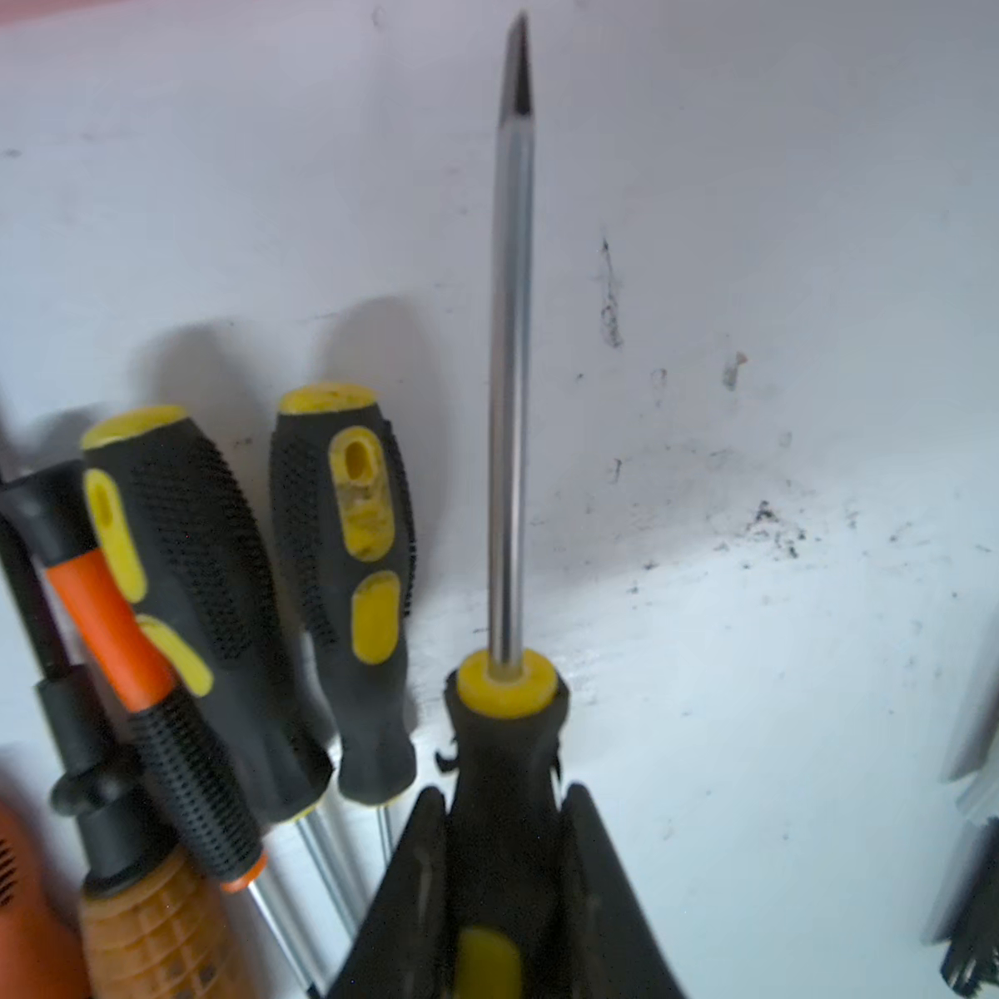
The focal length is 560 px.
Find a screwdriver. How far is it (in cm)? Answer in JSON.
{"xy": [173, 522], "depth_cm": 9.8}
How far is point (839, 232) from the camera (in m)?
0.126
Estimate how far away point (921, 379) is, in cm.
13.5
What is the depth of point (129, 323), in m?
0.110
